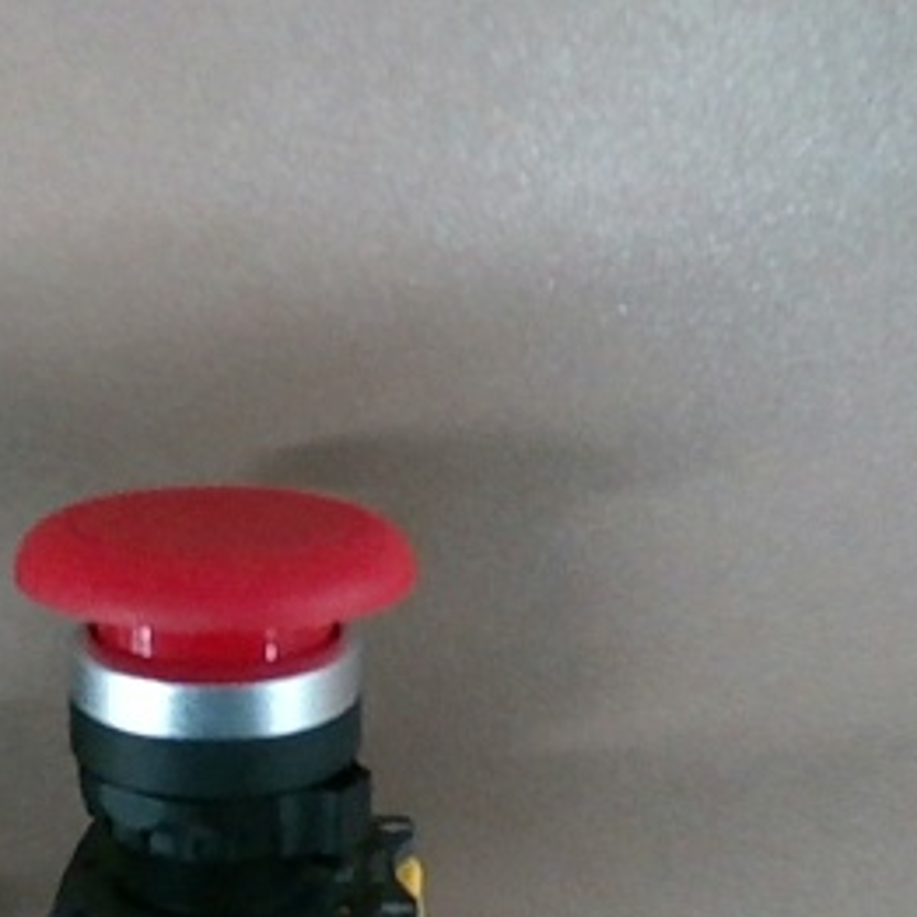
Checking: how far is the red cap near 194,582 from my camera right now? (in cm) 12.8 cm or so.
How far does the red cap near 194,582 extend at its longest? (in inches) Probably 1.5 in.
